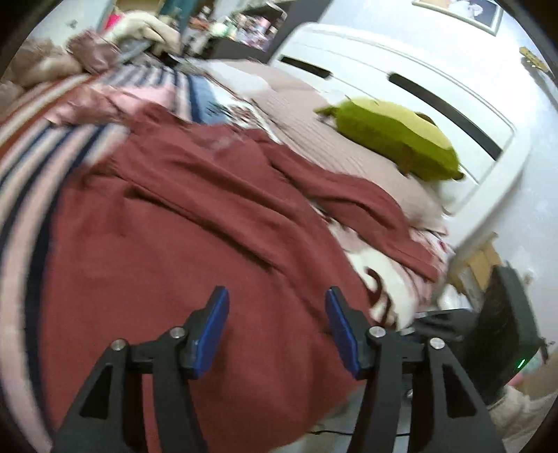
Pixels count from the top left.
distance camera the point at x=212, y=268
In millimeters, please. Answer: Around 172mm.
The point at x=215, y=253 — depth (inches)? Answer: Around 7.2in.
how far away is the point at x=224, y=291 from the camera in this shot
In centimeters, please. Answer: Around 11.1cm.
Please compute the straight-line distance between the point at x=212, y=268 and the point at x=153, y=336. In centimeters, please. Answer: Around 7.7cm.
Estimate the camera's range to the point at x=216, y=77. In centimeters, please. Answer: Around 78.8cm.
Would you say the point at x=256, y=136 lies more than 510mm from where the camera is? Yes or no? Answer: No.
